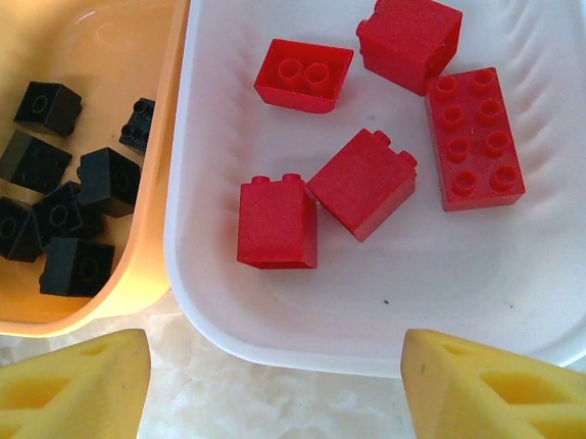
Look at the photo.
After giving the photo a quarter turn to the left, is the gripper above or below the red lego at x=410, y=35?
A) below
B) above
A) below
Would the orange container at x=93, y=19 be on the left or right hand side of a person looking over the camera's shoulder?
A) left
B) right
A) left
